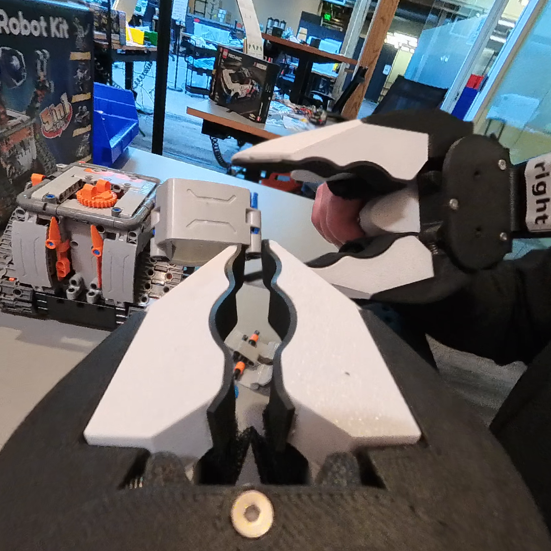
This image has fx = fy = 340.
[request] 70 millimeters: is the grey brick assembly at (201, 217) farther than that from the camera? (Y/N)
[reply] Y
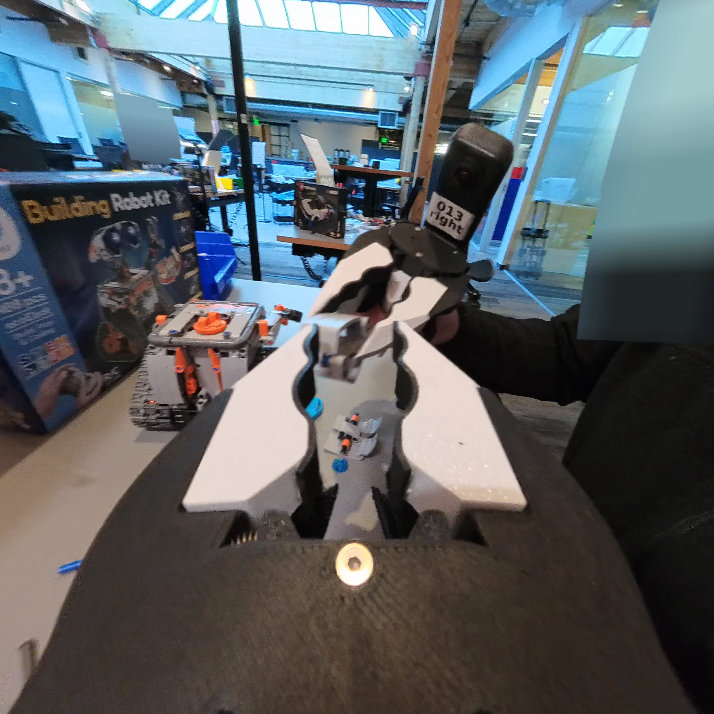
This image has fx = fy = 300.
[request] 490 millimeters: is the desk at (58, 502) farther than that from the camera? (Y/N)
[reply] N
